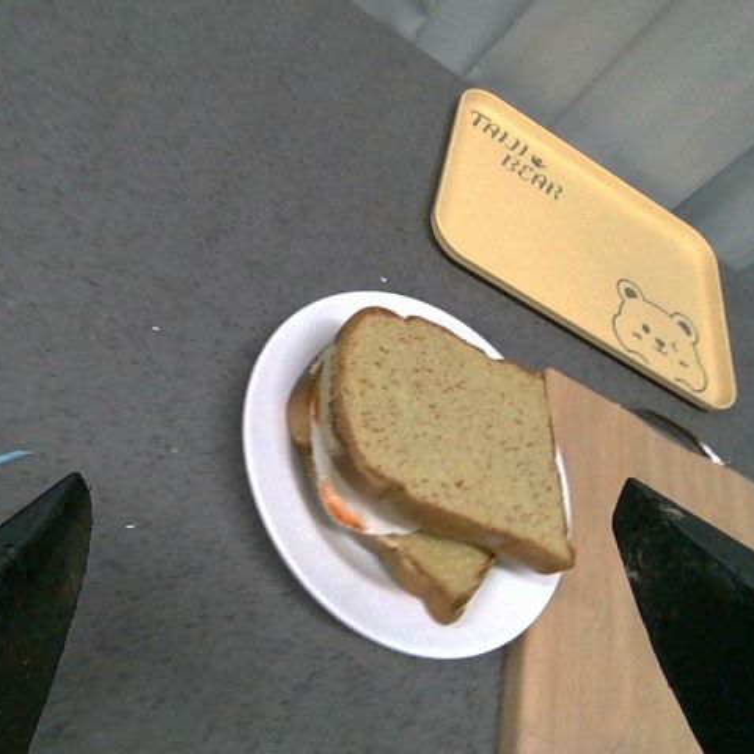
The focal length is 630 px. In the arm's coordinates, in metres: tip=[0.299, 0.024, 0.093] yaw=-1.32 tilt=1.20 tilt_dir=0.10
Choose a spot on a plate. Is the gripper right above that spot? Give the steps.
Plate: at (341, 574)
Going straight down, the gripper lands at: (124, 708)
Gap right in the image ≈ 0.085 m
Gap up in the image ≈ 0.060 m
Image right, in the arm's axes = (cos(yaw), sin(yaw)) = (cos(-1.32), sin(-1.32)) = (0.248, -0.969)
Image up, in the arm's axes = (-sin(yaw), cos(yaw)) = (0.969, 0.248)
Move = gap right * image right + gap up * image up = 0.085 * (0.248, -0.969) + 0.060 * (0.969, 0.248) = (0.079, -0.067) m
Goal = tip + move = (0.299, 0.024) + (0.079, -0.067) = (0.378, -0.043) m
Length of the move = sqrt(0.079^2 + (-0.067)^2) = 0.104 m
Lined up (within 0.02 m)? 0.104 >= 0.02, so no
